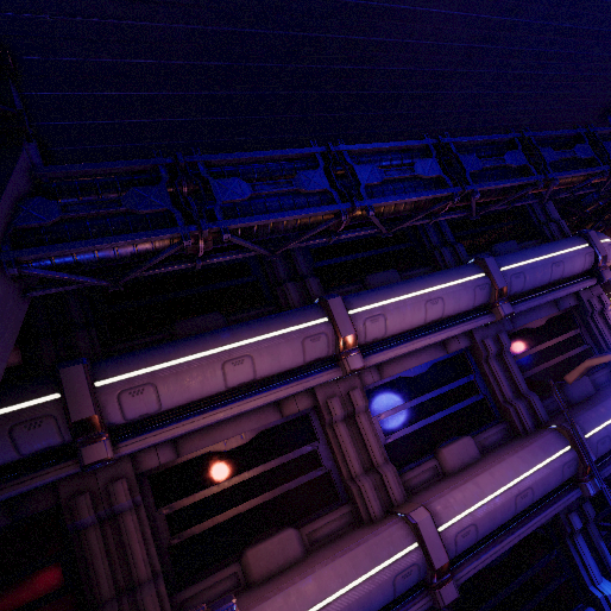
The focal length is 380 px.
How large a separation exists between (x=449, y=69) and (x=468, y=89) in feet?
3.78

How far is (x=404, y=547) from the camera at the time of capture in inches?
271

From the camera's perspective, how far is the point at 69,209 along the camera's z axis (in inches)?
186

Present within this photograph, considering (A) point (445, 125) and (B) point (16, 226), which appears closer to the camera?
(B) point (16, 226)

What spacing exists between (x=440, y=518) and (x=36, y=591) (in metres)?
7.27

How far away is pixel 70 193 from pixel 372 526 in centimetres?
773

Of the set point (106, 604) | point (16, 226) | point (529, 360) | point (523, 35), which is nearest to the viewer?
point (16, 226)

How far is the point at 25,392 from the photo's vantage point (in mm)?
5833

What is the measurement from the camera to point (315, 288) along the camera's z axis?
9.11 meters

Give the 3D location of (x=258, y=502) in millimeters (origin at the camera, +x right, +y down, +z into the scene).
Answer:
(-950, 3997, 7422)

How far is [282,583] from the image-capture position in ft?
20.7

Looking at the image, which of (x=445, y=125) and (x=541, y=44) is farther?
(x=445, y=125)

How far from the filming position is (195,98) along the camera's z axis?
6503 millimetres

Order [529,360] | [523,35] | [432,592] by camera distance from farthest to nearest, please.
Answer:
[529,360]
[523,35]
[432,592]

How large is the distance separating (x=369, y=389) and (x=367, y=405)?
688mm

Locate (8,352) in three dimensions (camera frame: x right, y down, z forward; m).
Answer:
(-3.91, 0.63, 4.90)

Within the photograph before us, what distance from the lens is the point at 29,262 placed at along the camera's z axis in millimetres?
4625

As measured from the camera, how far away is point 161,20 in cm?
523

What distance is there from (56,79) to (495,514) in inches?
424

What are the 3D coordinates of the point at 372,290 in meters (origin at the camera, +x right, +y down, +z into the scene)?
(1.58, -0.31, 9.03)

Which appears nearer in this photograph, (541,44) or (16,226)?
(16,226)

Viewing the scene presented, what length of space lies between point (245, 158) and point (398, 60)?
12.7ft

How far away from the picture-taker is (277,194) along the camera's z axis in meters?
6.21
